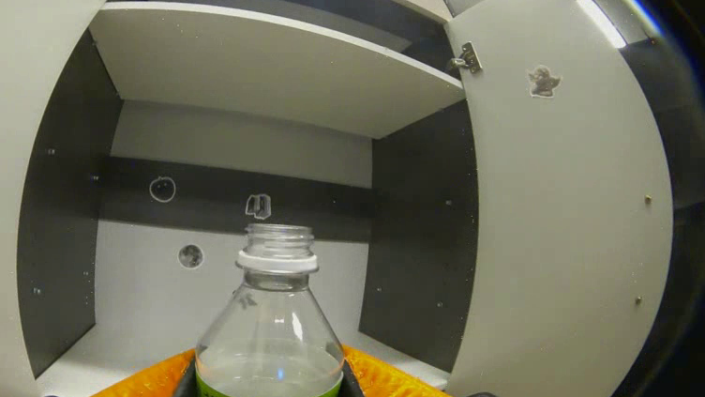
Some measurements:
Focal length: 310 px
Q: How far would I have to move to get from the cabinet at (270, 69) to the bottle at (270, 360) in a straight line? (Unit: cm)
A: About 35.8 centimeters.
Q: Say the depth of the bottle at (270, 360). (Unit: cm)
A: About 8.7 centimeters.
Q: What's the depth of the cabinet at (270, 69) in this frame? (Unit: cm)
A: About 33.8 centimeters.
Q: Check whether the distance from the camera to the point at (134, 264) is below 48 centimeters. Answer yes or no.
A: Yes.
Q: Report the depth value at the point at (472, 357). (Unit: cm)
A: About 28.8 centimeters.
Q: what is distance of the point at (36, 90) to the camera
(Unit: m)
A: About 0.103 meters.
